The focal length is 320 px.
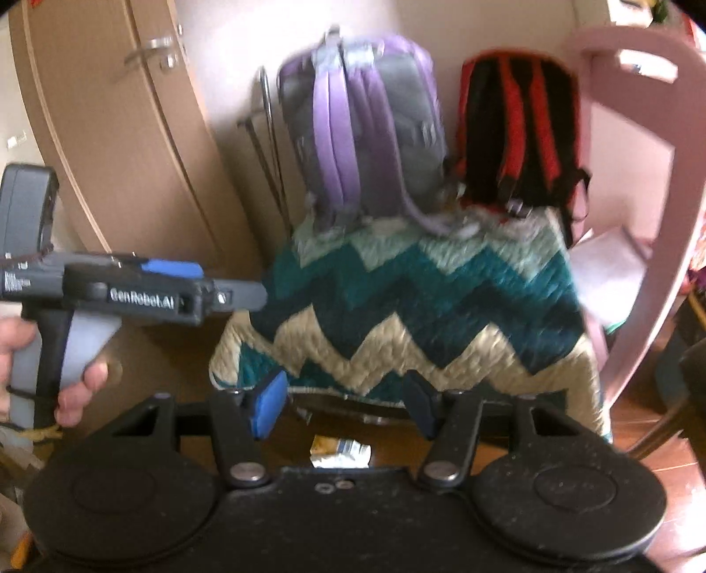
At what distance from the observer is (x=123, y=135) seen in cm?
77.1

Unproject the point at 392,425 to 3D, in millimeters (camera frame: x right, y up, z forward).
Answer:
(116, -316, 767)

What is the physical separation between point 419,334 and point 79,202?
132.2 cm

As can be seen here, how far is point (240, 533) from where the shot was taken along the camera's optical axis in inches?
1.57

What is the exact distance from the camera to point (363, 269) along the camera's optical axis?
61.7cm

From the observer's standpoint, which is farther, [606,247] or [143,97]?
[143,97]

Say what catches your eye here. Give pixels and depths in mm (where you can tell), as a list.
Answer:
- zigzag blanket [419, 309]: 505 mm
- wooden floor [639, 424]

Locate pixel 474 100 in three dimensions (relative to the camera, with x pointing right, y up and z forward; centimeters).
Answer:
(27.0, 41.6, 56.2)

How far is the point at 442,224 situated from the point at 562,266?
25.0 cm

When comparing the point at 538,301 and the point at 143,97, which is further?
the point at 143,97

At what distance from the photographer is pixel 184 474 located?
0.05m

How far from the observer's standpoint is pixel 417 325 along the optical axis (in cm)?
48.2

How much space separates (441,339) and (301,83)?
1.696ft

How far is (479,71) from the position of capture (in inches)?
20.64

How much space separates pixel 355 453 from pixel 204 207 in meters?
0.84

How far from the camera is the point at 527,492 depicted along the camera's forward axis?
4.5 cm

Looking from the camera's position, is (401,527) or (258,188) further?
(258,188)

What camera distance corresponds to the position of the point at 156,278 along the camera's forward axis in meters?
0.15
